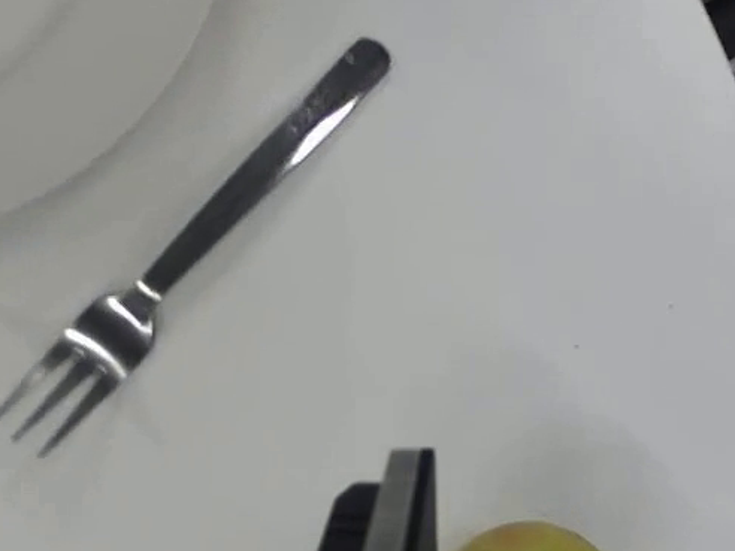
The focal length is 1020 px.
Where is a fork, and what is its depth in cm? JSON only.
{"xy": [108, 341], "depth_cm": 34.9}
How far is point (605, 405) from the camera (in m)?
0.402
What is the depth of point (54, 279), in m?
0.348
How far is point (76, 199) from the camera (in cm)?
35.0
